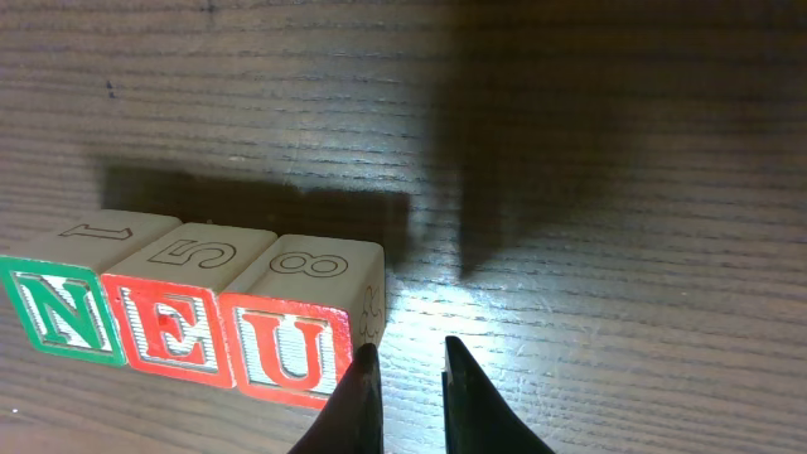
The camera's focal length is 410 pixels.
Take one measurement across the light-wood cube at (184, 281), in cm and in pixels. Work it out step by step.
Physical span ≈ 4.0 cm
Edge pixels: (166, 375), (195, 224)
Span in pixels = sqrt((195 - 166)^2 + (375 - 224)^2) = 154 px
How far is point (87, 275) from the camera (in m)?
0.094
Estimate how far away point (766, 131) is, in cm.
8.1
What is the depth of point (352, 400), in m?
0.068
